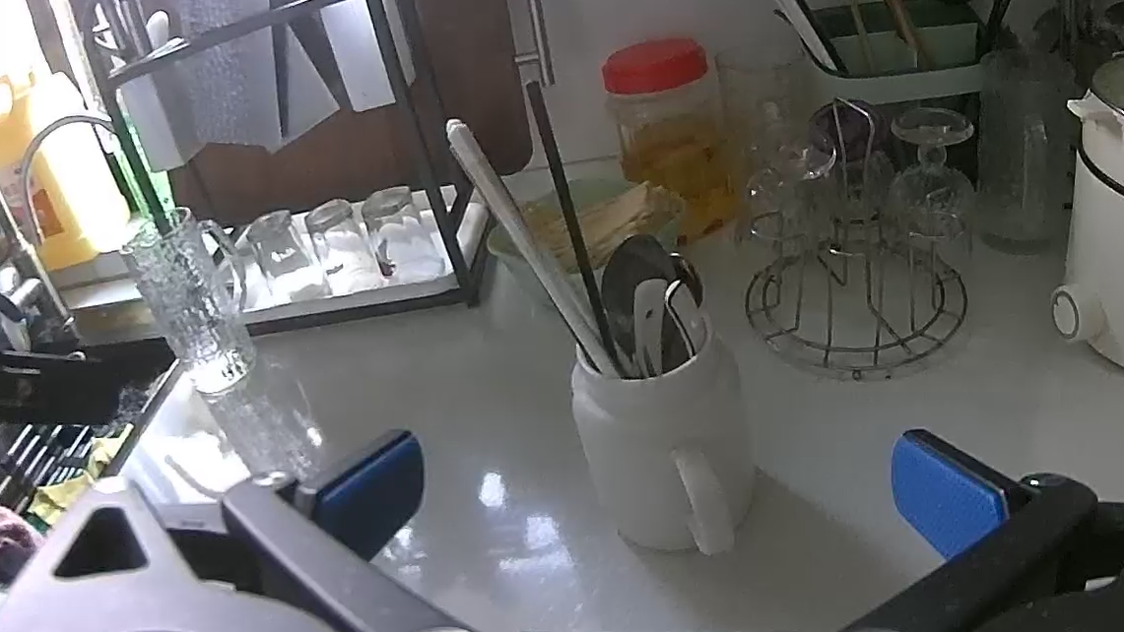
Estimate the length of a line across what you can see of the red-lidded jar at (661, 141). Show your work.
Real size ≈ 9.1 cm
Opposite edges: (620, 150), (722, 129)
Size in pixels = √((722 − 620)² + (150 − 129)²) = 104 px
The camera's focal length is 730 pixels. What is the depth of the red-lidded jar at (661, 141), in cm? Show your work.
Distance from the camera = focal length × real size / size in pixels = 730 × 9.1 / 104 = 63.9 cm
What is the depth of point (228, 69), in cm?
50.8
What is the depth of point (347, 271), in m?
0.66
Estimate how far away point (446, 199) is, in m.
0.64
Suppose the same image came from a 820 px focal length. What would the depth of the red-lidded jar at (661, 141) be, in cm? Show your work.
Distance from the camera = focal length × real size / size in pixels = 820 × 9.1 / 104 = 71.8 cm
